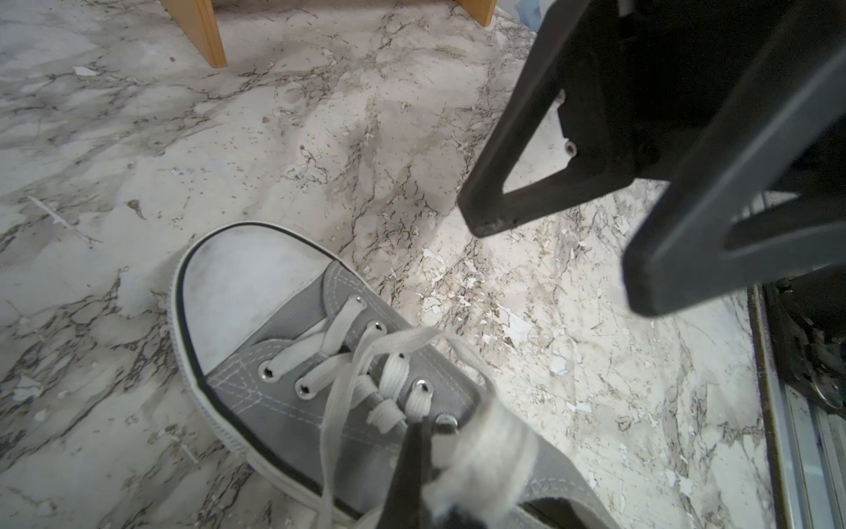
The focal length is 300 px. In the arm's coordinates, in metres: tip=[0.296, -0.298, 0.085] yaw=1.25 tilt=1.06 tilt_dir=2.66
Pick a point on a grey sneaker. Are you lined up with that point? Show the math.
Grey sneaker: pixel (309, 370)
Going straight down, the gripper lands at: (388, 451)
Offset right in the image ≈ -0.042 m
Offset up in the image ≈ 0.025 m
Image right, in the arm's axes = (cos(yaw), sin(yaw)) = (cos(1.25), sin(1.25)) = (0.315, 0.949)
Image up, in the arm's axes = (-sin(yaw), cos(yaw)) = (-0.949, 0.315)
Move = offset right × image right + offset up × image up = -0.042 × (0.315, 0.949) + 0.025 × (-0.949, 0.315) = (-0.037, -0.032) m
Target = tip + move = (0.296, -0.298) + (-0.037, -0.032) = (0.259, -0.330) m
Distance to move = √((-0.037)² + (-0.032)²) = 0.049 m
Lined up (within 0.02 m)? 0.049 ≥ 0.02, so no
